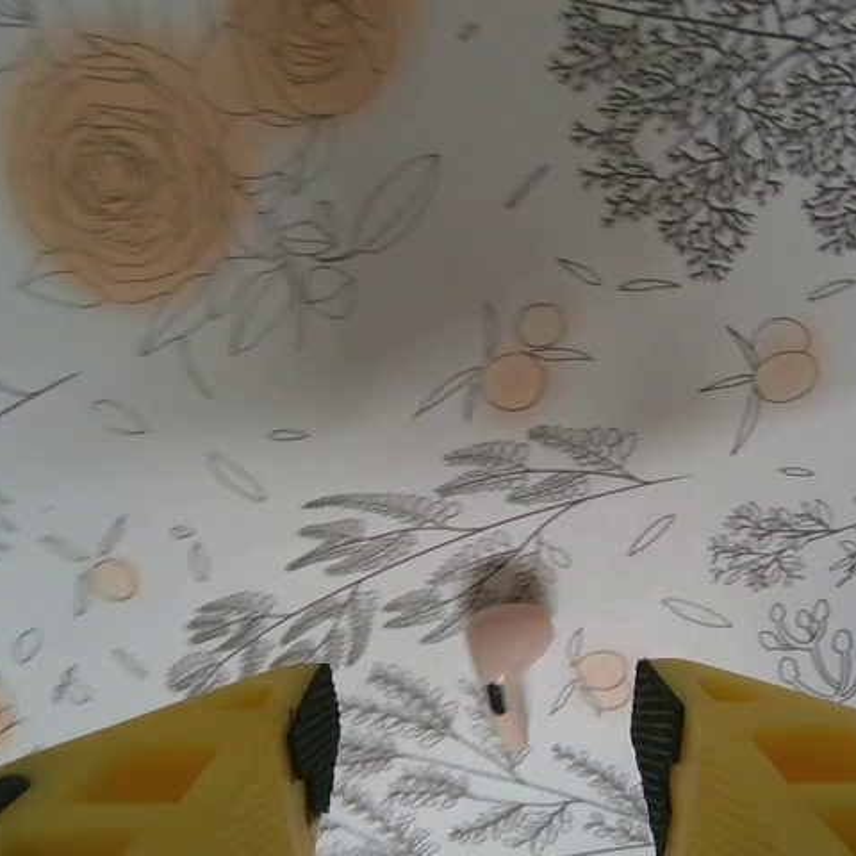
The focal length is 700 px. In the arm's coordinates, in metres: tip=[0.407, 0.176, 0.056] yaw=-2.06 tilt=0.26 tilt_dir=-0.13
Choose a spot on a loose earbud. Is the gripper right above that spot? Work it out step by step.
Loose earbud: at (509, 646)
Where the gripper would land: (503, 571)
Offset right in the picture ~ 0.001 m
Offset up in the picture ~ -0.013 m
Picture right, in the arm's axes = (cos(yaw), sin(yaw)) = (cos(-2.06), sin(-2.06)) = (-0.470, -0.883)
Picture up, in the arm's axes = (-sin(yaw), cos(yaw)) = (0.883, -0.470)
Move = offset right * picture right + offset up * picture up = 0.001 * (-0.470, -0.883) + (-0.013) * (0.883, -0.470) = (-0.012, 0.005) m
Target = tip + move = (0.407, 0.176) + (-0.012, 0.005) = (0.395, 0.181) m
Length of the move = sqrt((-0.012)**2 + 0.005**2) = 0.013 m
Lined up (within 0.02 m)? 0.013 < 0.02, so yes
